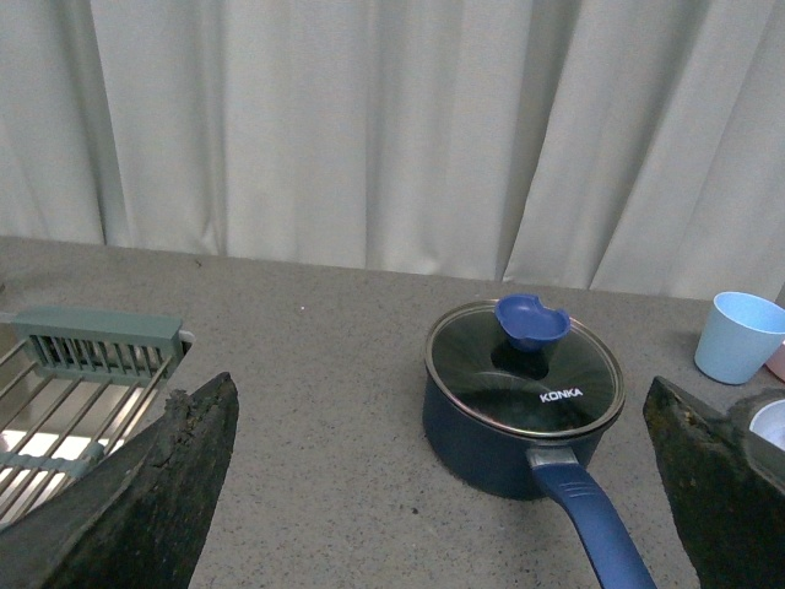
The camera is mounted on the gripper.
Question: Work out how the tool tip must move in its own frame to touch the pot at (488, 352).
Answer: 7.6 centimeters right, 19.1 centimeters down and 27.7 centimeters forward

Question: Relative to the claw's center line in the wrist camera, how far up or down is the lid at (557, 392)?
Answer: 19.7 centimeters down

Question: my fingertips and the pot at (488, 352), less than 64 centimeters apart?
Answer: yep

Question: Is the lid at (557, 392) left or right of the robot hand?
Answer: right

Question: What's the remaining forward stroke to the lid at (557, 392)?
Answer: 23.1 centimeters

